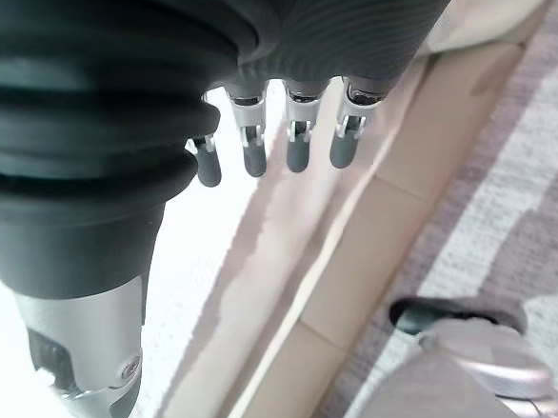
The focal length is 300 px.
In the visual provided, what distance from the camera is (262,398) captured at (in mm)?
345

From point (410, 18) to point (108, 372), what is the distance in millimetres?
110

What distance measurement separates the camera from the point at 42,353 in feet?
0.197

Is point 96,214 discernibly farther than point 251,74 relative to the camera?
No

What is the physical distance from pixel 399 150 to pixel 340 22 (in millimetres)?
301

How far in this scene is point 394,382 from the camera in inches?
11.94

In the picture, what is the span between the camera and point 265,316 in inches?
12.61

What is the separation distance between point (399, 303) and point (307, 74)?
49.4cm

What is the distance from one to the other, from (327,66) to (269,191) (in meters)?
0.189

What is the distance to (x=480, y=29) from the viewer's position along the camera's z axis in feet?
1.056

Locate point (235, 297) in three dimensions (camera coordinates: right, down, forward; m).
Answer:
(-0.043, 0.088, 0.294)

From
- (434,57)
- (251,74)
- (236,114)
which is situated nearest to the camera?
(251,74)

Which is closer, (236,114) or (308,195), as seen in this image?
(236,114)

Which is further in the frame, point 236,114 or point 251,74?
point 236,114

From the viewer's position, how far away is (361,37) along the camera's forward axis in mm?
81

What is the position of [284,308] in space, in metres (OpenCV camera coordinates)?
(0.006, 0.111, 0.332)

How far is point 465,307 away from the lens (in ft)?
1.506

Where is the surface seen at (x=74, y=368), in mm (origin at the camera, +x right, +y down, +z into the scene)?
(-44, 35, 62)

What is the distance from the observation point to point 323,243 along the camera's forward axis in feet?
1.115

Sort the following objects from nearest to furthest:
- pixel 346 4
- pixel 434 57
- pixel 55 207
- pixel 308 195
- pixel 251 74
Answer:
pixel 55 207 → pixel 346 4 → pixel 251 74 → pixel 308 195 → pixel 434 57

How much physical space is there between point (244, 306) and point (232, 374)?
89 millimetres

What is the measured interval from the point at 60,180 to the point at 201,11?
1.40 inches

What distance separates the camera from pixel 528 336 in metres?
0.417
